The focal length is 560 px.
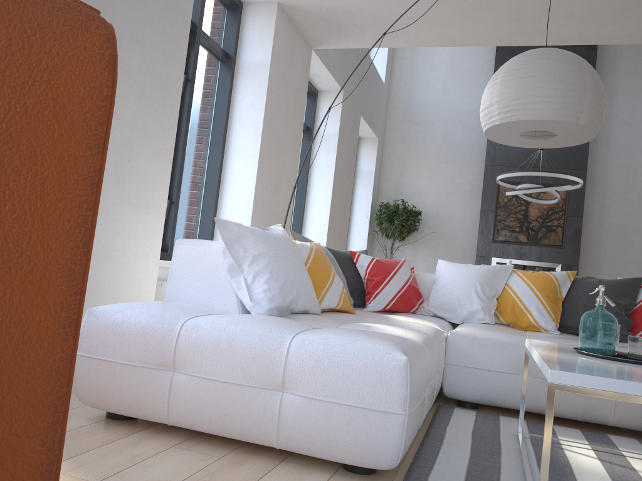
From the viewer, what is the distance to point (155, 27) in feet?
10.9

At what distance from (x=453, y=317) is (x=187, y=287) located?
184 cm

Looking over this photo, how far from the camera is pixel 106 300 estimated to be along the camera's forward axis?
10.2ft

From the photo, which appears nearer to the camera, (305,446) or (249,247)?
(305,446)

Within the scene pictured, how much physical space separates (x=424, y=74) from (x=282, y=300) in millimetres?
8162

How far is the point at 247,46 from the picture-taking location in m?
5.00

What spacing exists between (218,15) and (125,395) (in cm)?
388

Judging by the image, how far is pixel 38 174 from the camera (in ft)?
1.12

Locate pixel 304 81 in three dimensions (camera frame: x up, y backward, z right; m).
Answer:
(1.65, -5.77, -0.17)

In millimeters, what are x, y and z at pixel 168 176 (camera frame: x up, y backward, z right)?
(414, -3580, -983)

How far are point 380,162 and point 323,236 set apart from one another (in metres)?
3.12

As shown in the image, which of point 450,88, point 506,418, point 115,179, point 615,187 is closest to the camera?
point 506,418

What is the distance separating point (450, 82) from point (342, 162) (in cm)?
331

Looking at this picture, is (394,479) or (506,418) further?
(506,418)

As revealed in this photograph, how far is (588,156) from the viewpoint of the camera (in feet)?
28.8

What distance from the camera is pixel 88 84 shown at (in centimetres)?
36

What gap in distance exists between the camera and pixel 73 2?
0.37 m

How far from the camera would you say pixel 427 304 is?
146 inches

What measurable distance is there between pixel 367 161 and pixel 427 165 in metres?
1.05

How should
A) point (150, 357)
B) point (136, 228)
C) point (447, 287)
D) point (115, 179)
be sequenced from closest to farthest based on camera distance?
point (150, 357)
point (115, 179)
point (136, 228)
point (447, 287)

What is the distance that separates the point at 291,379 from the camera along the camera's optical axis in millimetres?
1807

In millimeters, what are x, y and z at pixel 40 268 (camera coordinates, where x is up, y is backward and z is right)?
(-18, -343, -173)

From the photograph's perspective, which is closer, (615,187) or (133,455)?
(133,455)
